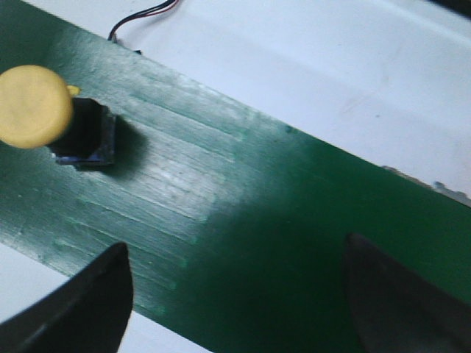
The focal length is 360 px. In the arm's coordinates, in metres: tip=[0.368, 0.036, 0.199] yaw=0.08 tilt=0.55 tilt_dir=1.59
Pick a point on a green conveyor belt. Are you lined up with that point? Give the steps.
Green conveyor belt: at (234, 207)
Where the gripper would land: (234, 253)
Offset right in the picture ≈ 0.000 m
Offset up in the picture ≈ 0.028 m
Picture right, in the arm's axes = (cos(yaw), sin(yaw)) = (cos(0.08), sin(0.08)) = (0.997, 0.080)
Picture up, in the arm's axes = (-sin(yaw), cos(yaw)) = (-0.080, 0.997)
Move = offset right · picture right + offset up · picture up = 0.000 · (0.997, 0.080) + 0.028 · (-0.080, 0.997) = (-0.002, 0.028) m
New position = tip + move = (0.368, 0.036) + (-0.002, 0.028) = (0.366, 0.064) m
Distance to move = √((-0.002)² + 0.028²) = 0.028 m
Lined up (within 0.02 m)? 0.028 ≥ 0.02, so no
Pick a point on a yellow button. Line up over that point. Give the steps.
Yellow button: at (37, 110)
Where the gripper would land: (234, 253)
Offset right in the picture ≈ -0.084 m
Offset up in the picture ≈ 0.065 m
Picture right, in the arm's axes = (cos(yaw), sin(yaw)) = (cos(0.08), sin(0.08)) = (0.997, 0.080)
Picture up, in the arm's axes = (-sin(yaw), cos(yaw)) = (-0.080, 0.997)
Move = offset right · picture right + offset up · picture up = -0.084 · (0.997, 0.080) + 0.065 · (-0.080, 0.997) = (-0.089, 0.058) m
New position = tip + move = (0.368, 0.036) + (-0.089, 0.058) = (0.279, 0.094) m
Distance to move = √((-0.089)² + 0.058²) = 0.106 m
Lined up before the move (within 0.02 m)? 0.106 ≥ 0.02, so no
